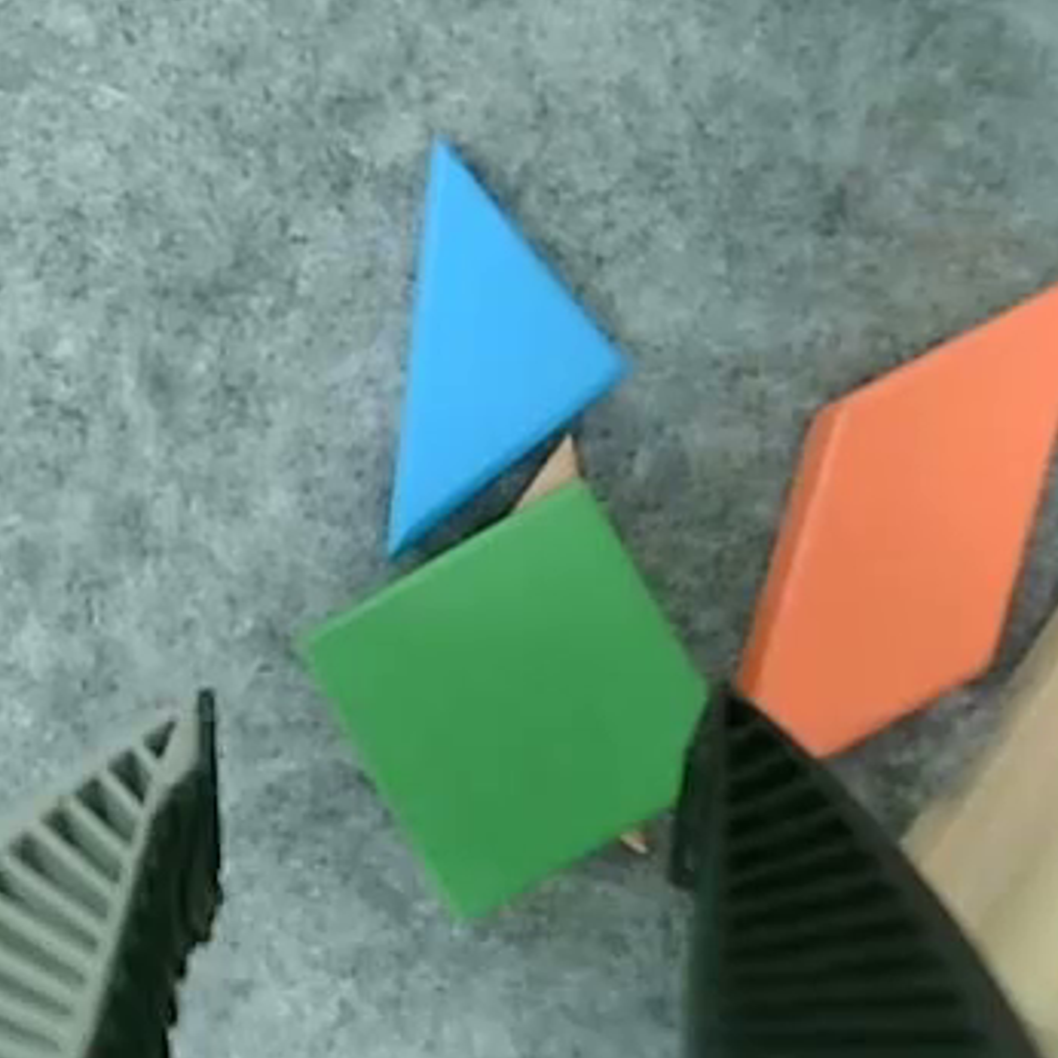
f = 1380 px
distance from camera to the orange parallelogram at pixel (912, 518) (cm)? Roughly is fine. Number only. 14
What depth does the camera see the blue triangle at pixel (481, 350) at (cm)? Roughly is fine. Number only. 14
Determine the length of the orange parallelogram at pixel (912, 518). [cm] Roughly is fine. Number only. 4
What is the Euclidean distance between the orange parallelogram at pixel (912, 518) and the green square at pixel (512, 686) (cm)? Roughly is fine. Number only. 5
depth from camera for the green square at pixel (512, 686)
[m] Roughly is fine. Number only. 0.13
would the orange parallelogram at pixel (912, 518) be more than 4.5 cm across no
